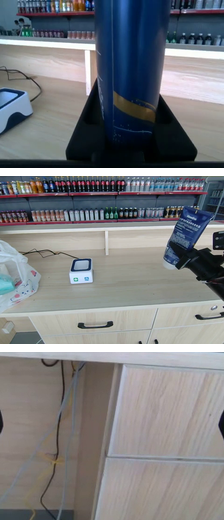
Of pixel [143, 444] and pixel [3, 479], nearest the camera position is pixel [143, 444].
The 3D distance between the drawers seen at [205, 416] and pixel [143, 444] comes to 0.083 m.
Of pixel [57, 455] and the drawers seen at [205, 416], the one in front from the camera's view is the drawers seen at [205, 416].
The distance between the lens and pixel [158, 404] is 0.323 m.
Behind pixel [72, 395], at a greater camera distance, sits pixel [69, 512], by 0.344 m.
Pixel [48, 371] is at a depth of 0.770 m.
